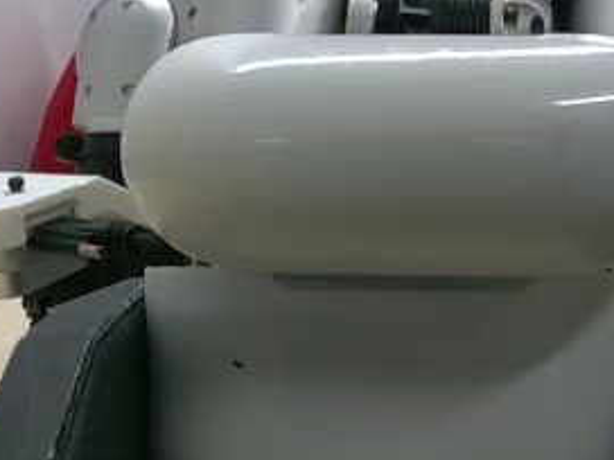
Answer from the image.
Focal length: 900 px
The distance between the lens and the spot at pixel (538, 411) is 0.084 m.
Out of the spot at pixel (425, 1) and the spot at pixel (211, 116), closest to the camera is the spot at pixel (211, 116).
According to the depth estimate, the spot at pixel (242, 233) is 0.080 m from the camera.
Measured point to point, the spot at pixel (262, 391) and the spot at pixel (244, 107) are 0.028 m apart.
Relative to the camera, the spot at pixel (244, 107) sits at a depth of 0.078 m.
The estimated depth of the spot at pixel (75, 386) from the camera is 0.073 m.
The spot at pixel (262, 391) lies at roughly 0.086 m from the camera.
